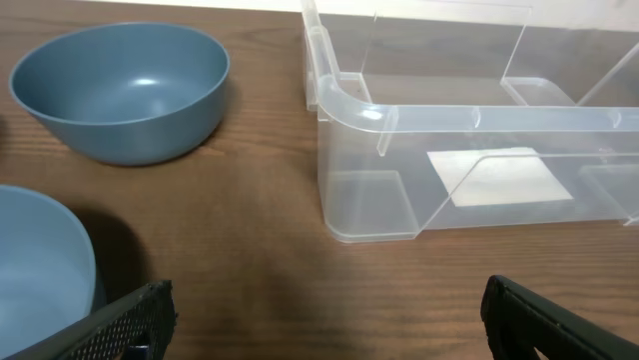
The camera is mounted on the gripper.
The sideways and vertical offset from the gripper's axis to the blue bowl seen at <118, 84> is 21.4 cm to the left and 1.4 cm up.
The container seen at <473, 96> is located 39.5 cm from the end effector's fingertips.
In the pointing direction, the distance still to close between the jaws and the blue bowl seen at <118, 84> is 27.7 cm.
